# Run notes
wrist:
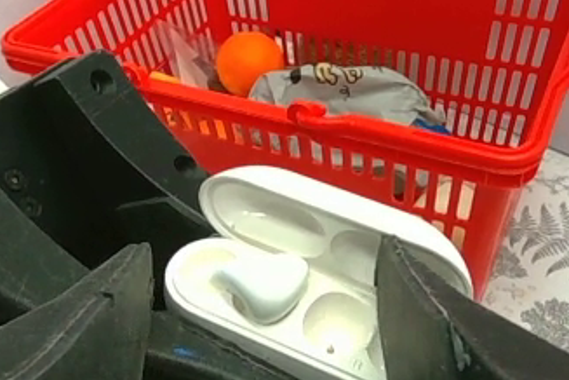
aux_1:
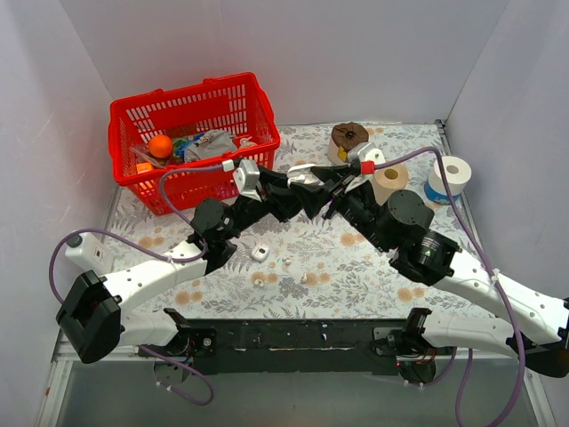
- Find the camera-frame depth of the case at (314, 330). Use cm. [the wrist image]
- 14.8 cm
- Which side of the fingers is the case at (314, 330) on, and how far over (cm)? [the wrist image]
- Right by 1.1 cm
